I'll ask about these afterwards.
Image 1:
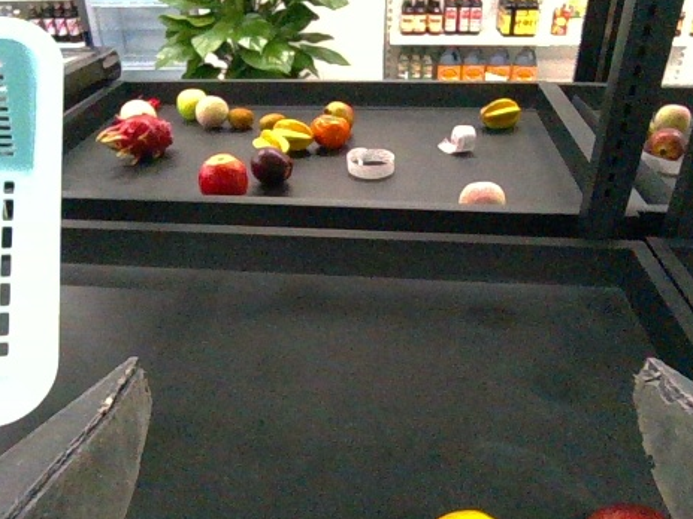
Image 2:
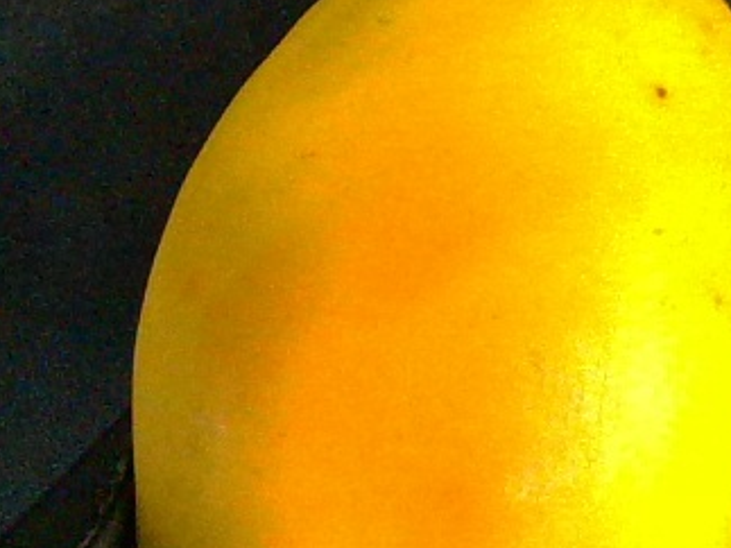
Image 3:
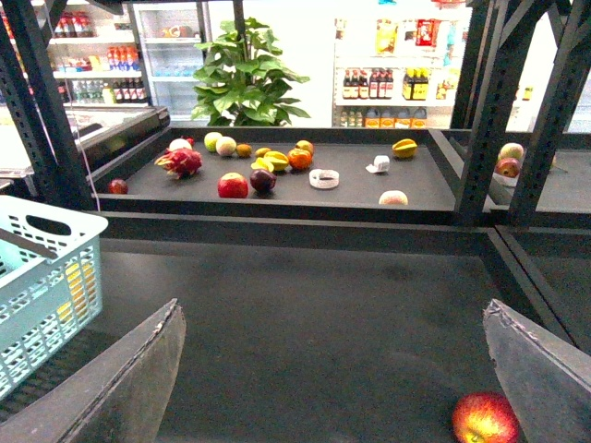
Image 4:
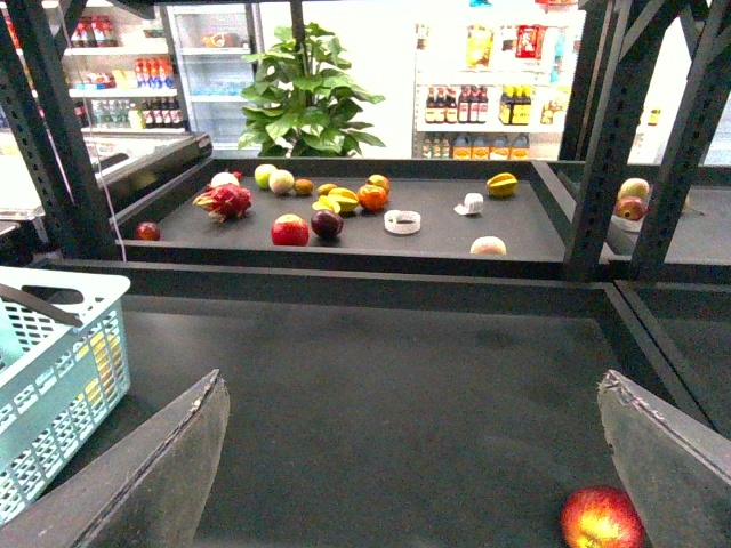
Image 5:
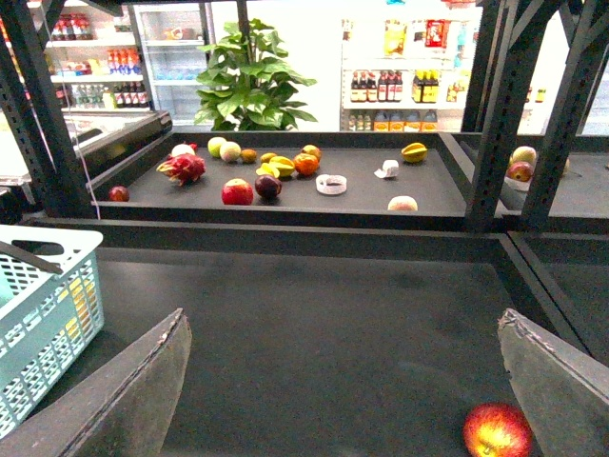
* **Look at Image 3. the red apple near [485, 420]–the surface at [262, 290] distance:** 45.8 centimetres
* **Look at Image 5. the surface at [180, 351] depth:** 9.0 centimetres
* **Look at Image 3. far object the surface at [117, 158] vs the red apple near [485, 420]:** The surface at [117, 158]
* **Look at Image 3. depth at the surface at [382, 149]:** 149.6 centimetres
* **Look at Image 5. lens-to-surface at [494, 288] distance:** 79.0 centimetres
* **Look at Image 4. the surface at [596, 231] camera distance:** 83.0 centimetres
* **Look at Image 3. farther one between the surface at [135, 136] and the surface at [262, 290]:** The surface at [135, 136]
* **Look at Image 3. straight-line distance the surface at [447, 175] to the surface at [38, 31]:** 118.5 centimetres
